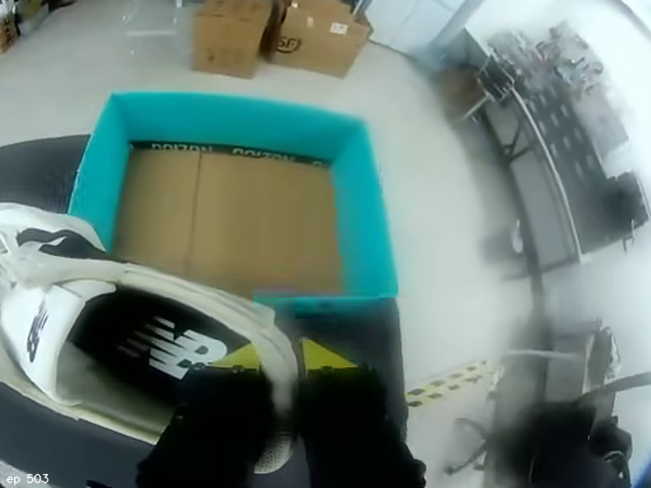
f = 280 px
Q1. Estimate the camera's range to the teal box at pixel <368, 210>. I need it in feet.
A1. About 1.4 feet.

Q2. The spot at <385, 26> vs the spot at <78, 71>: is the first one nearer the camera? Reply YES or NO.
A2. NO.

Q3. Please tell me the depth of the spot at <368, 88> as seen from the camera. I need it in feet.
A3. About 6.3 feet.

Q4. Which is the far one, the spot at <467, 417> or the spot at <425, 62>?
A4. The spot at <425, 62>.

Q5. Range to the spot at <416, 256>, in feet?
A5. About 5.2 feet.

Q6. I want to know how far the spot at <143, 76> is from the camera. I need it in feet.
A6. About 4.2 feet.

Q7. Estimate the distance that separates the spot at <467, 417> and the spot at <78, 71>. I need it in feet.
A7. About 12.0 feet.

